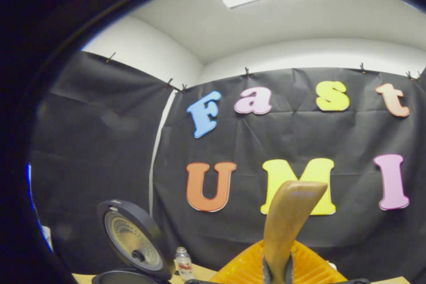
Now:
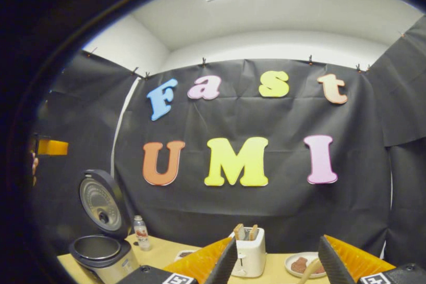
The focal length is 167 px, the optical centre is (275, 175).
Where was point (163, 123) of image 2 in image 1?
[208, 141]
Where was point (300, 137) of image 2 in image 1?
[369, 157]
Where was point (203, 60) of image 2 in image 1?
[246, 70]
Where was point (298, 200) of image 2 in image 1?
[368, 229]
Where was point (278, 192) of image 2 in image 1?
[346, 221]
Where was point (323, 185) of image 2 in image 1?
[394, 211]
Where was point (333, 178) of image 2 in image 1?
[406, 202]
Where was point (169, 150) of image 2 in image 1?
[217, 173]
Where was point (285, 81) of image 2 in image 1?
[344, 92]
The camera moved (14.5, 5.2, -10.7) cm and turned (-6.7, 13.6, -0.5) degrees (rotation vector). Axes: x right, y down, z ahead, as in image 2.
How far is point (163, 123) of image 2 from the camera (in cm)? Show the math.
In image 1: (208, 141)
Lens distortion: too large to triangulate
Depth ~ 87.5 cm
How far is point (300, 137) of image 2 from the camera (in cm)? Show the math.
In image 1: (369, 157)
Lens distortion: too large to triangulate
Depth ~ 91.7 cm
